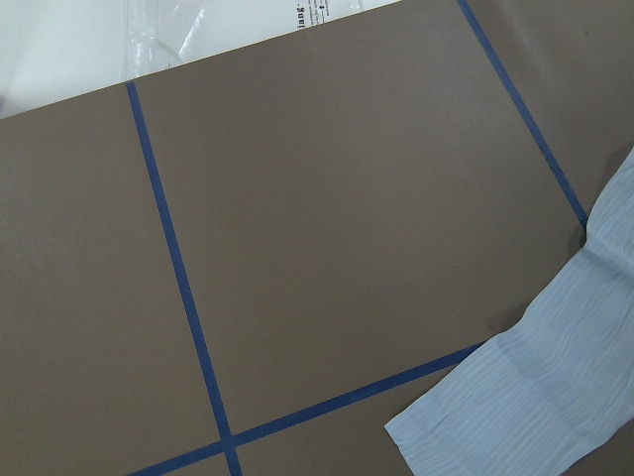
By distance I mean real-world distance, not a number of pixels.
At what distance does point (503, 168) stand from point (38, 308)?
0.490 metres

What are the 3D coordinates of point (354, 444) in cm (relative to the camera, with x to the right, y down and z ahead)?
(3.2, 18.1, 40.9)

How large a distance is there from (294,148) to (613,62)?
37.8 cm

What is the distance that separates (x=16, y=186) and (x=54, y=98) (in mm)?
207

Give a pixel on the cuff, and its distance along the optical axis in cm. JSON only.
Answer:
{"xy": [526, 406], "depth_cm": 41.3}

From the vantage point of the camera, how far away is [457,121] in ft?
1.646

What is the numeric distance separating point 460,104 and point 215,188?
0.282 meters

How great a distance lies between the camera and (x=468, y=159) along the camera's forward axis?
488mm

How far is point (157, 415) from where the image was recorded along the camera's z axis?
0.417m

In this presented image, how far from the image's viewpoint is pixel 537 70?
1.706 feet

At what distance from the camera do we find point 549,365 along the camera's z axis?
0.421 metres

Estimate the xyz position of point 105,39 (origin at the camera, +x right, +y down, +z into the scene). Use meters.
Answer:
(-0.304, -0.289, 0.659)

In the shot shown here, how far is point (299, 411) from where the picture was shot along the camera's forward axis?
0.417m

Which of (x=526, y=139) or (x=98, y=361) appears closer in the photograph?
(x=98, y=361)

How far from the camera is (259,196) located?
0.478m

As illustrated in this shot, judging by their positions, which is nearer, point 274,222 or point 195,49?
point 274,222

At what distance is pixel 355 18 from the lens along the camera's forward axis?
0.543 meters

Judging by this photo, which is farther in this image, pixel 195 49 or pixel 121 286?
pixel 195 49
